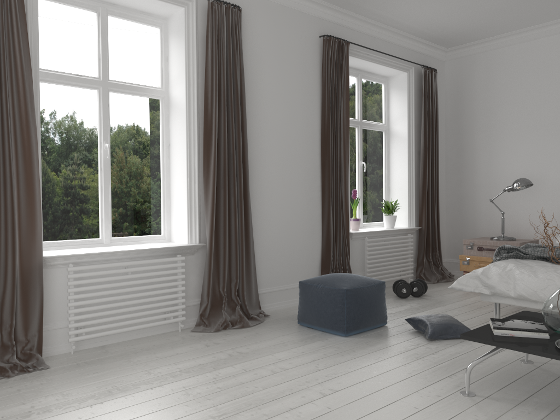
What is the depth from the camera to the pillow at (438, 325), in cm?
368.5
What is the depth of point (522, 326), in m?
2.575
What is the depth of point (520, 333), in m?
2.566
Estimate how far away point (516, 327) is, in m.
2.568
